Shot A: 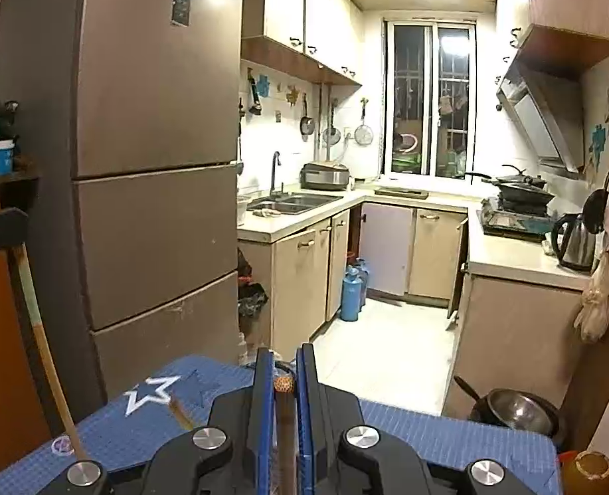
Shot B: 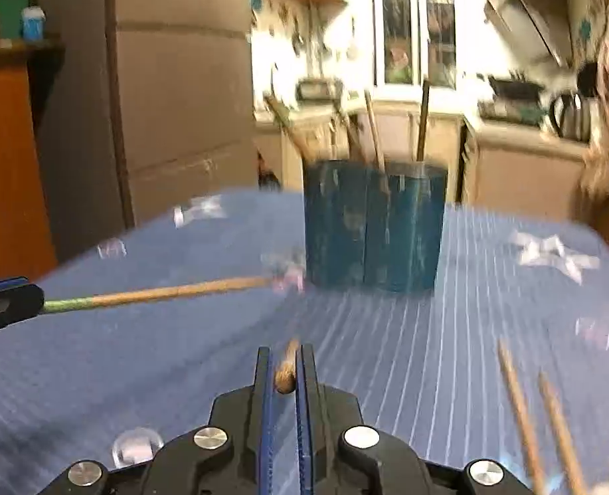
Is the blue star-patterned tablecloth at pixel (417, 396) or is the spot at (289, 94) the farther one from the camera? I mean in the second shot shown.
spot at (289, 94)
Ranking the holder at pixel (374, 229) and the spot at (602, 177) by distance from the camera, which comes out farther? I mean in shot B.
spot at (602, 177)
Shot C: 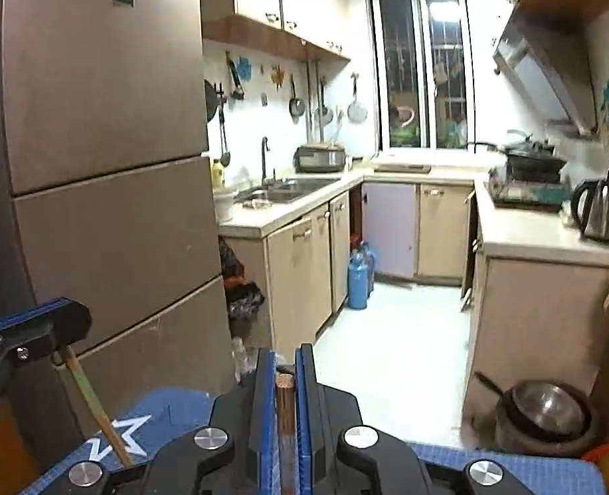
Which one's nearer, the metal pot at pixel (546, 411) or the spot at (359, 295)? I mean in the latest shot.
metal pot at pixel (546, 411)
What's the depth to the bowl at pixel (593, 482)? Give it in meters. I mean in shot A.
0.847
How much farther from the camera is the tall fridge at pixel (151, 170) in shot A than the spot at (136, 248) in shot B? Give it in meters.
0.354
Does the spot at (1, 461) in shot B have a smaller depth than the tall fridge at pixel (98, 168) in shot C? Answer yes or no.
Yes
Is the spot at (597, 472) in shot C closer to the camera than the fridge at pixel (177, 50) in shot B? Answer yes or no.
Yes
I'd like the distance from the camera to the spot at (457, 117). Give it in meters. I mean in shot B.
2.671
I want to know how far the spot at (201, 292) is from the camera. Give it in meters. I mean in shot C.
1.079
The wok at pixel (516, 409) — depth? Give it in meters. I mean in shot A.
1.311
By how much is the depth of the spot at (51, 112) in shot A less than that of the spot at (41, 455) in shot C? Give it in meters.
0.128
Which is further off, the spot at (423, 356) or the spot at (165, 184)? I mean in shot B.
spot at (165, 184)
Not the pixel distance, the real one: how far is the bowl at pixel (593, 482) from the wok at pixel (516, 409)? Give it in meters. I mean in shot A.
0.479
